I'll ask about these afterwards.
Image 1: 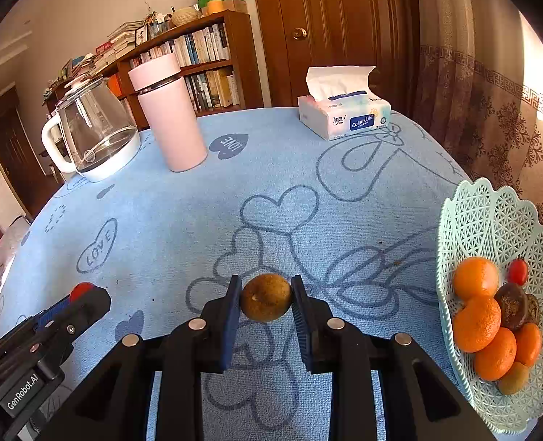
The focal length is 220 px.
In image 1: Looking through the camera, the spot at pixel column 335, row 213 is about 20.1 cm away.
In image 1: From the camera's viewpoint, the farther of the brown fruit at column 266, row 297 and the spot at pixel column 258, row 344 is the spot at pixel column 258, row 344.
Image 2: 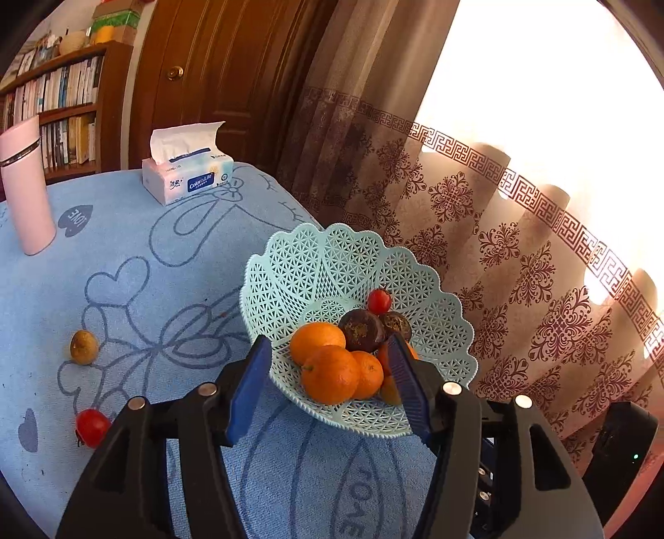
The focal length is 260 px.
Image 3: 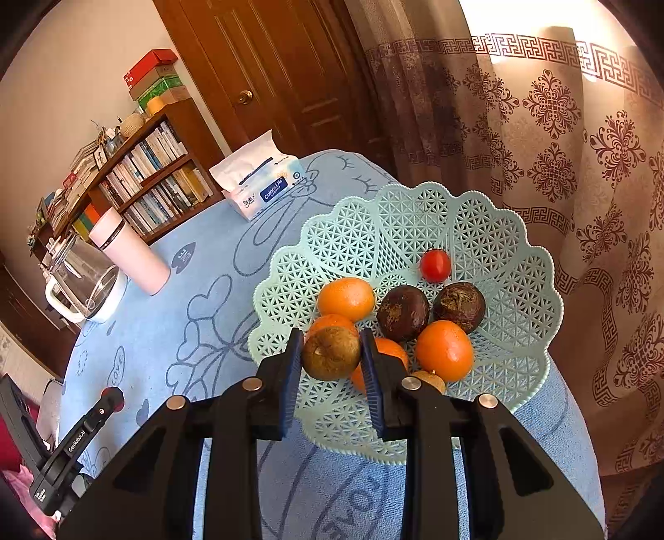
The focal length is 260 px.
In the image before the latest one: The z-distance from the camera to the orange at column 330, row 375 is 14.9 cm.
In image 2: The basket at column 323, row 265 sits 27.2 cm from the camera.
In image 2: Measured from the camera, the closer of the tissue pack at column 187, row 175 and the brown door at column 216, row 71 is the tissue pack.
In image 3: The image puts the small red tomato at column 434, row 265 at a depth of 19.3 cm.
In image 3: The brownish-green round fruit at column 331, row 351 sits 11.1 cm from the camera.
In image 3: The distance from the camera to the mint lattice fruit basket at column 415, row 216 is 22.3 cm.
